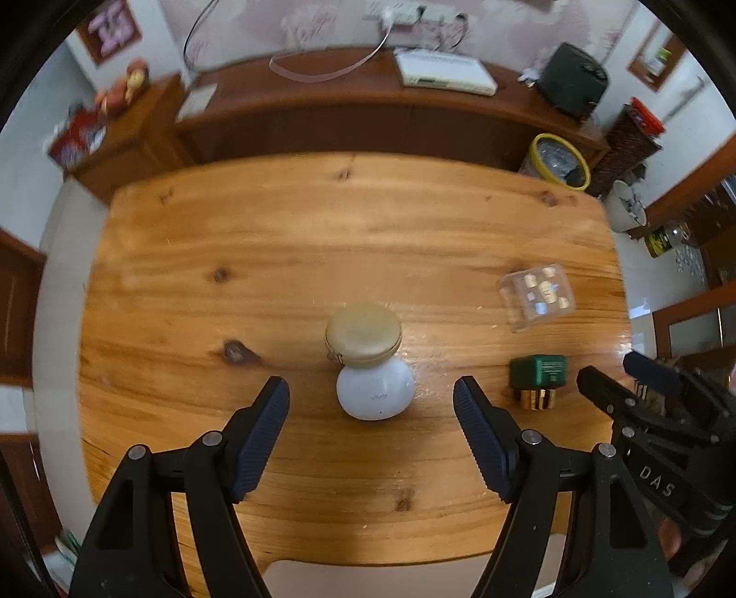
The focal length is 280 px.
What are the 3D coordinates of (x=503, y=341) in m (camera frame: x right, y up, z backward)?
(0.111, -0.028, -0.215)

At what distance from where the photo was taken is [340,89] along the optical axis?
65.7 cm

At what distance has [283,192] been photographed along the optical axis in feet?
0.778

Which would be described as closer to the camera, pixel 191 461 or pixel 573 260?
pixel 191 461

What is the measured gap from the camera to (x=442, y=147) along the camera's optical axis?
35.49 inches

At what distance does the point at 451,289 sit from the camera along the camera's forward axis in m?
0.223

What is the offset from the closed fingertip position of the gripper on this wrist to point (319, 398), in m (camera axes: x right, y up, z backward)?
(-0.036, -0.032, -0.068)

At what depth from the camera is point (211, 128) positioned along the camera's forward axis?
0.704 metres

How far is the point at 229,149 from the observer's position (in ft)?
2.767

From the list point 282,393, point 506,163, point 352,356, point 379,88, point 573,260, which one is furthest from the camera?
point 506,163

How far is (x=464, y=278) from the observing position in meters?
0.225

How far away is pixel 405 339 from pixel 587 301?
20.0 centimetres

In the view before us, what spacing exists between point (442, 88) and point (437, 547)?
104.2cm

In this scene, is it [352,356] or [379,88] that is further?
[379,88]

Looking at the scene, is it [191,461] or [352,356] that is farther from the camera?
[352,356]

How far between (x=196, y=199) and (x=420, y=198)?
223mm

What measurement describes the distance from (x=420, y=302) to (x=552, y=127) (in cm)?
100.2

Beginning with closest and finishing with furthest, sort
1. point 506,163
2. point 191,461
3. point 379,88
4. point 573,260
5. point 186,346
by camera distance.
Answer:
point 191,461
point 186,346
point 573,260
point 379,88
point 506,163

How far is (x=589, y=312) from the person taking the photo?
225mm

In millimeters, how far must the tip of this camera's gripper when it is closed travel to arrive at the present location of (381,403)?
57

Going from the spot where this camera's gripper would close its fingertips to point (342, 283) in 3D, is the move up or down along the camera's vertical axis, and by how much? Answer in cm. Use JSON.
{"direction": "up", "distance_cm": 5.4}

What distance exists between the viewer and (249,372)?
20.0 cm

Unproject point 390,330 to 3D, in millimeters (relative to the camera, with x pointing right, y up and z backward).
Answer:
(14, -15, -184)

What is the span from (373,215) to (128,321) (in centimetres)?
25.8

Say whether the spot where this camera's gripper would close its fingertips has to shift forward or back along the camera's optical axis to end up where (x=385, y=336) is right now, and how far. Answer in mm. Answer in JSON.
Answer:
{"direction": "forward", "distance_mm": 51}

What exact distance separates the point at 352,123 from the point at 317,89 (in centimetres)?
17.0

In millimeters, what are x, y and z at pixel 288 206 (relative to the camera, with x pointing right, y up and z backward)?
(-72, 90, -234)
